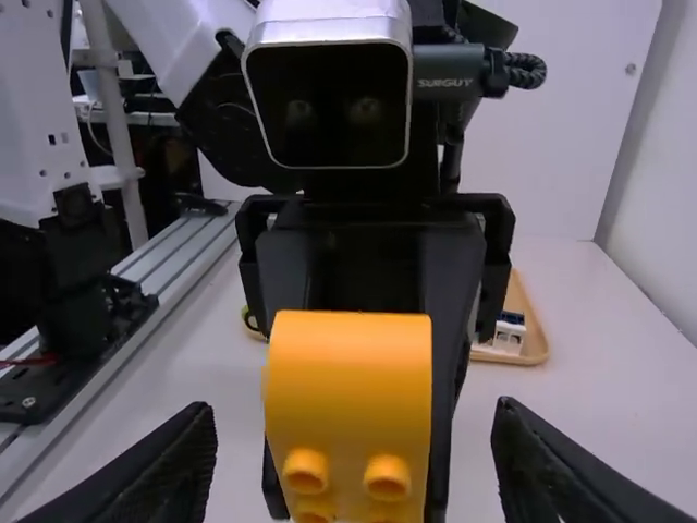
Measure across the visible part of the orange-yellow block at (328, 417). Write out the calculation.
Actual size ≈ 3.1 cm
Opposite edges: (264, 416), (430, 419)
Size in pixels = √((430 - 264)² + (419 - 416)²) = 166 px
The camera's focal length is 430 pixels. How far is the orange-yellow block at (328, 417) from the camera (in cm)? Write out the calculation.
Depth = focal length × actual size / size in pixels = 430 × 3.1 / 166 = 8.0 cm
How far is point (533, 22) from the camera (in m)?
0.671
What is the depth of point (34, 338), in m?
0.434
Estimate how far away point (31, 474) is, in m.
0.353
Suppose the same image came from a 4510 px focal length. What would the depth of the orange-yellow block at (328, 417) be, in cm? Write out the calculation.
Depth = focal length × actual size / size in pixels = 4510 × 3.1 / 166 = 84.2 cm
